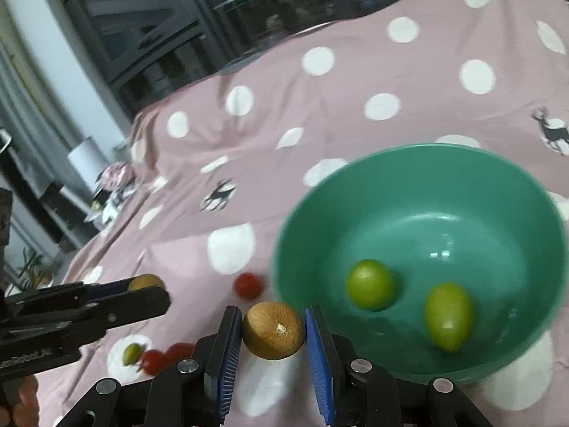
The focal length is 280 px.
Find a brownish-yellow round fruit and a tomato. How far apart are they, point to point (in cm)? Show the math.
Brownish-yellow round fruit: pixel (273, 331), depth ≈ 10.8 cm
Tomato: pixel (248, 287), depth ≈ 27.2 cm
Offset in the image plane ≈ 2.6 cm
Depth offset = 27.2 − 10.8 = 16.4 cm
Total distance = √(offset in the image plane² + depth offset²) = √(2.6² + 16.4²) = 16.6 cm
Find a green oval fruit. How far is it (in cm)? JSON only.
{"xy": [448, 305], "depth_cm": 15.2}
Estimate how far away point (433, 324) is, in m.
0.15
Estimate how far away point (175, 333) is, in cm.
28.9
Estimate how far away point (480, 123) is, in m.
0.32
